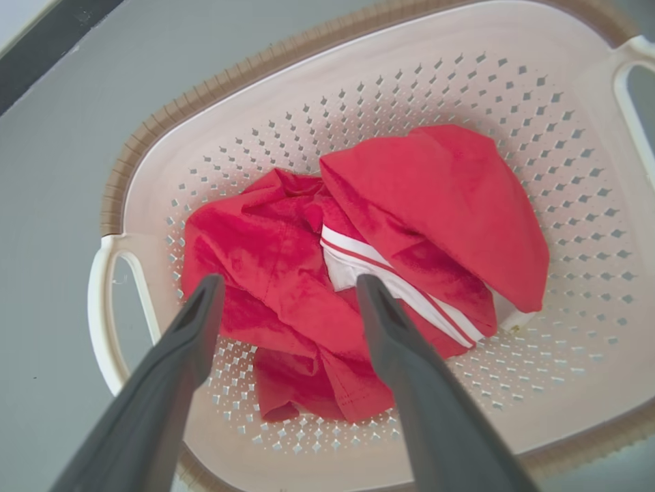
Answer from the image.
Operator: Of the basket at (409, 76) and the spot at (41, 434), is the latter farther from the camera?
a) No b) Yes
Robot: b)
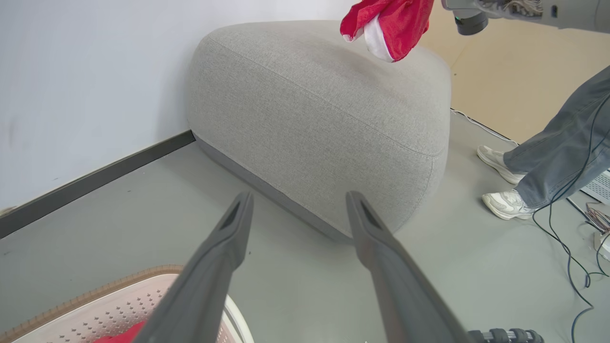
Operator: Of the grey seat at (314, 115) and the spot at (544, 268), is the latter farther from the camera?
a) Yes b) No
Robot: a)
